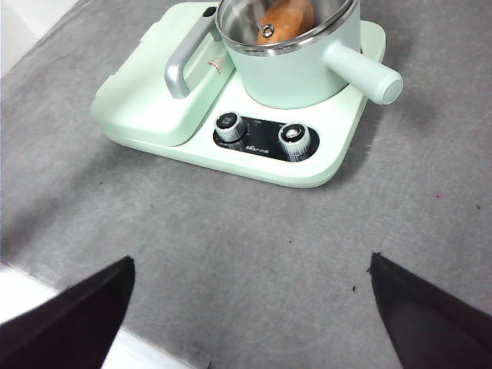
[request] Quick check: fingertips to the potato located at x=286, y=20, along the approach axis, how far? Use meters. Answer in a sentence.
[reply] For the fingertips to be even with the potato located at x=286, y=20, the arm must advance 0.317 meters.
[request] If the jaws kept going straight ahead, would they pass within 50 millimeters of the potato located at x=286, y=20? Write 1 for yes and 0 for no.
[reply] 0
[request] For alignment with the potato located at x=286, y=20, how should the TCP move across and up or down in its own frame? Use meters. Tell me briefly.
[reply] Shift 0.037 meters to the right and 0.101 meters up.
